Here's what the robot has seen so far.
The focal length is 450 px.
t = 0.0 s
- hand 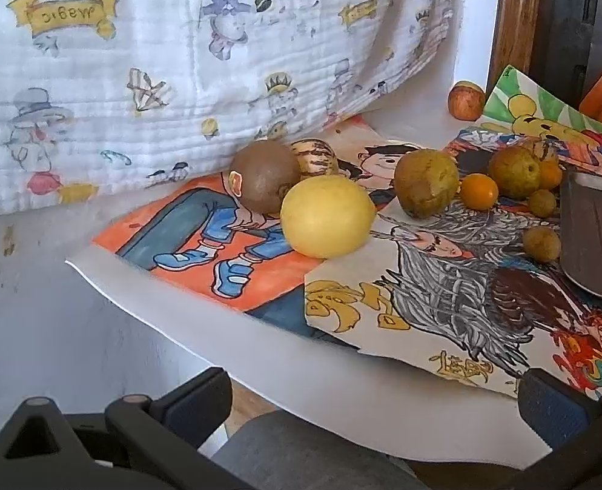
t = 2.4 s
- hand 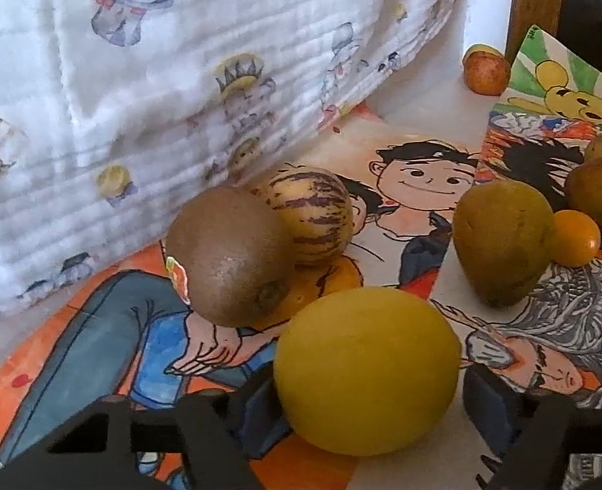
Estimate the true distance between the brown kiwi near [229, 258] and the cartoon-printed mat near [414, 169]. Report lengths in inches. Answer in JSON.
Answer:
{"estimate_in": 8.1}
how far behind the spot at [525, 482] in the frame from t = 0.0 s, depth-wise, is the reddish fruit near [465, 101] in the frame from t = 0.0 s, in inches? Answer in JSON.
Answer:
{"estimate_in": 24.5}
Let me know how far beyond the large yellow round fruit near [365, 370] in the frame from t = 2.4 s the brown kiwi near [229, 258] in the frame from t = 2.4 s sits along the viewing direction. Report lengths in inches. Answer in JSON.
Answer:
{"estimate_in": 2.2}
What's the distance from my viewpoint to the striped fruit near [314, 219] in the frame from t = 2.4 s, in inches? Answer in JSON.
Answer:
{"estimate_in": 8.0}
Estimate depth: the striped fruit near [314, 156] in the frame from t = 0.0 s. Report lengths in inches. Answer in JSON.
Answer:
{"estimate_in": 14.4}
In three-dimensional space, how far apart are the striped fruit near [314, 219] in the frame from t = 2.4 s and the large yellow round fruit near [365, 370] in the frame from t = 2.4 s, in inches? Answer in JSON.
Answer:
{"estimate_in": 3.8}
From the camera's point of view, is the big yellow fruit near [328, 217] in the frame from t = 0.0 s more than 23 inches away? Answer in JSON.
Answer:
{"estimate": false}
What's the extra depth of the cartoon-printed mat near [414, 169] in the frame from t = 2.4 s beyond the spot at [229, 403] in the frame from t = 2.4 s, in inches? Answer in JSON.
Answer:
{"estimate_in": 9.0}
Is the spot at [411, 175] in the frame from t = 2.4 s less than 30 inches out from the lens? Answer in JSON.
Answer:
{"estimate": true}
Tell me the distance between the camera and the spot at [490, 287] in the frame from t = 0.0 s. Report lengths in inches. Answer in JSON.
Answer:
{"estimate_in": 10.3}
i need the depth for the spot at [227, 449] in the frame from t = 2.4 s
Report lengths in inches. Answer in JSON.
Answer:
{"estimate_in": 3.0}
